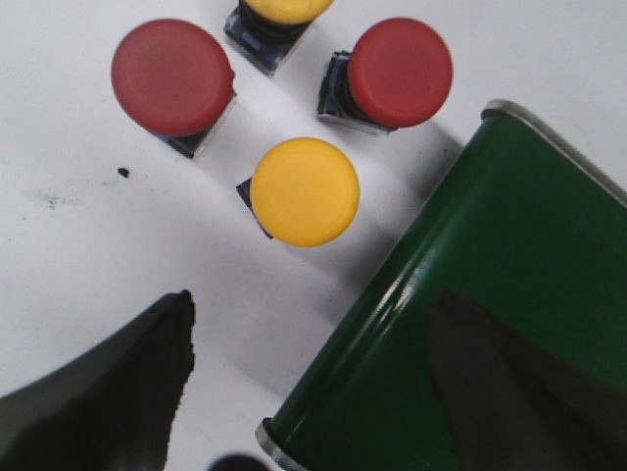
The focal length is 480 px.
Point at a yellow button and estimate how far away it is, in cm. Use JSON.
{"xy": [306, 183], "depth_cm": 16.5}
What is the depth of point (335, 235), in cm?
16.9
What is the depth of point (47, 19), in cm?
22.0
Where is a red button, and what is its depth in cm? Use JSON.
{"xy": [170, 69], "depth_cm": 15.7}
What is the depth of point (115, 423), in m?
0.081
